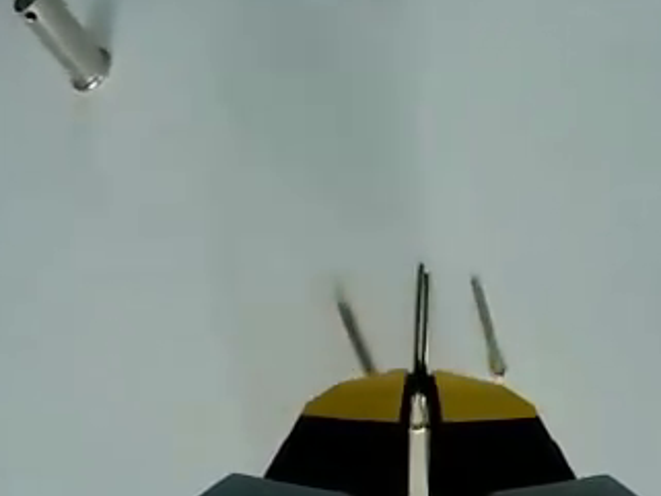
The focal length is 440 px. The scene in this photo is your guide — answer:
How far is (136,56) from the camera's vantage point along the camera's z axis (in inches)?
7.52

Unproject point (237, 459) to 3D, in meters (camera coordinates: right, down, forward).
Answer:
(-0.039, 0.085, 0.158)

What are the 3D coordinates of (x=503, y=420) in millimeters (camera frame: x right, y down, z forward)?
(34, 38, 82)

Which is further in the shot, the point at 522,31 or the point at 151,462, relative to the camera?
the point at 522,31

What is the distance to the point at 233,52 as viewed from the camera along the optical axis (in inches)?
7.38

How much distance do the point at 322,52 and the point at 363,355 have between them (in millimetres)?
132

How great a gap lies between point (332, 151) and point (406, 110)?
0.121 ft

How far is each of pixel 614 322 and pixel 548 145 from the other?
3.33 inches

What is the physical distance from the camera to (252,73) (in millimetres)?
185

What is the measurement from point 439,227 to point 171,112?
129 millimetres

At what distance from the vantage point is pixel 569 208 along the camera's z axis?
0.547ft

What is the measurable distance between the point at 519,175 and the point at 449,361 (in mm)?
82

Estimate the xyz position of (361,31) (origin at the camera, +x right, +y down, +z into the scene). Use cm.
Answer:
(1.2, -10.0, 18.6)

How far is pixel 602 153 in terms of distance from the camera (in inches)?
6.67

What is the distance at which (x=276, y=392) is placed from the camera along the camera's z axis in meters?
0.162

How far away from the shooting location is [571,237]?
0.540 ft

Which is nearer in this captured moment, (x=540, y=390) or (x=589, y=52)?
(x=540, y=390)

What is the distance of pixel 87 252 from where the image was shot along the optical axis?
0.574 feet

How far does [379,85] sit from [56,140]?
16.4 centimetres

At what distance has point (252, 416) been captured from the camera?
0.160 metres
